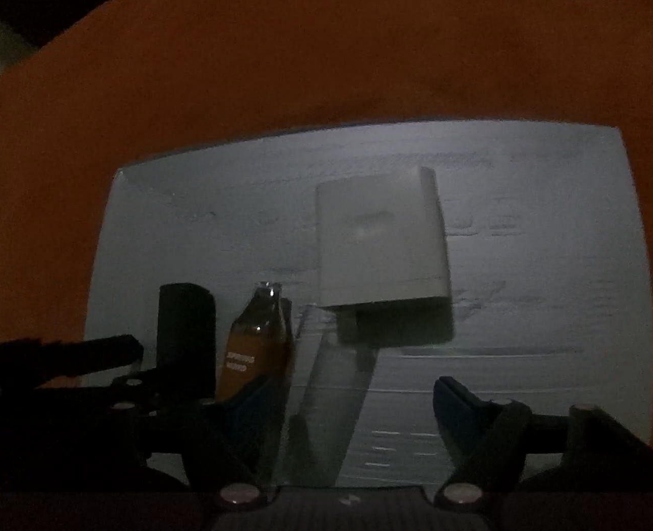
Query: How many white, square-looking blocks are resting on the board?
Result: Just one
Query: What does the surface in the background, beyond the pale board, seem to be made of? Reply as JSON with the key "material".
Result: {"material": "fabric"}
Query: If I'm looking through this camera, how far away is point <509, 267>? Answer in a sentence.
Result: The depth is 15.6cm.
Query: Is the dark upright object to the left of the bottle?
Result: Yes, the dark upright object is to the left of the bottle.
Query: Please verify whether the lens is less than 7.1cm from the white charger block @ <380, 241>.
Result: No
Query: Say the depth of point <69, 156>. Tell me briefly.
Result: Close to 35.8cm.
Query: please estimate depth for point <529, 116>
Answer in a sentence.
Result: The camera is 19.9cm from point <529, 116>.
